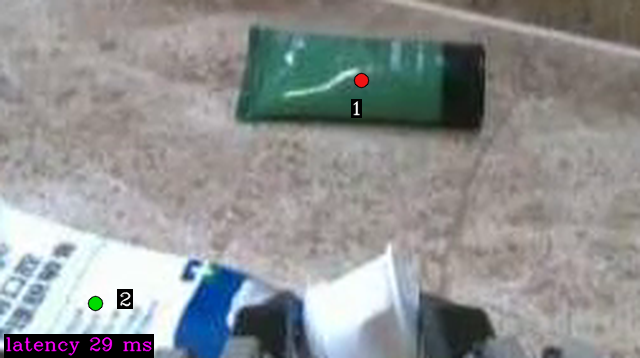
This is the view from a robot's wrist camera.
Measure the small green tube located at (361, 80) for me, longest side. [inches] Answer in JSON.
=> {"value_in": 3.9}
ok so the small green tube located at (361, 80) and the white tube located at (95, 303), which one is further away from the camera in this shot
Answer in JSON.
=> {"value": "small green tube"}
